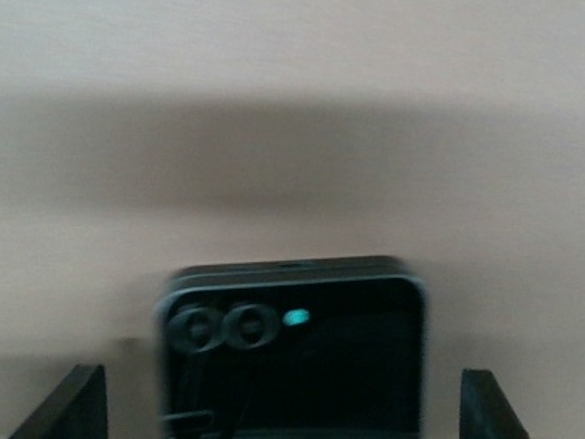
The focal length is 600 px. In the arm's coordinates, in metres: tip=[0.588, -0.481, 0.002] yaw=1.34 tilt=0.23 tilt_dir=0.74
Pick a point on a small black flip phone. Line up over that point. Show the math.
Small black flip phone: pixel (290, 404)
Spot straight below the gripper: (285, 381)
Error right in the image ≈ 0.000 m
Error up in the image ≈ 0.003 m
Image right, in the arm's axes = (cos(yaw), sin(yaw)) = (cos(1.34), sin(1.34)) = (0.229, 0.973)
Image up, in the arm's axes = (-sin(yaw), cos(yaw)) = (-0.973, 0.229)
Move = error right · image right + error up · image up = 0.000 · (0.229, 0.973) + 0.003 · (-0.973, 0.229) = (-0.003, 0.001) m
Target = tip + move = (0.588, -0.481) + (-0.003, 0.001) = (0.585, -0.480) m
Length of the move = √((-0.003)² + 0.001²) = 0.003 m
Lined up before moving (within 0.02 m)? 0.003 < 0.02, so yes
